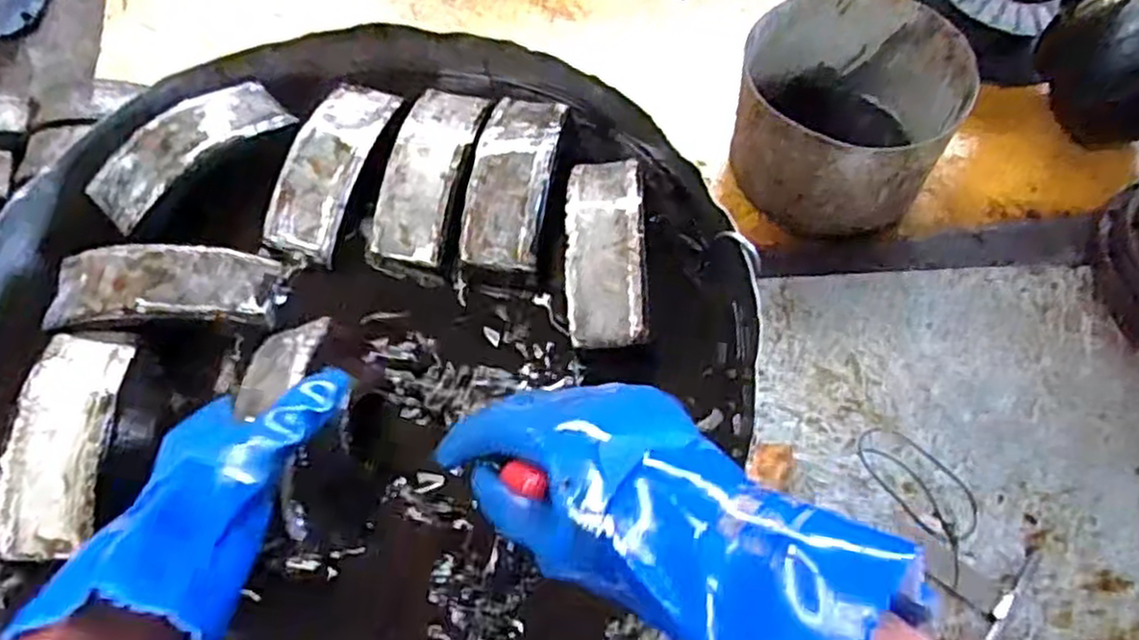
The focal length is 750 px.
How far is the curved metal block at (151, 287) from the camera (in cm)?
57.1
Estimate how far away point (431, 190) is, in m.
0.602
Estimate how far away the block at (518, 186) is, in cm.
60.4
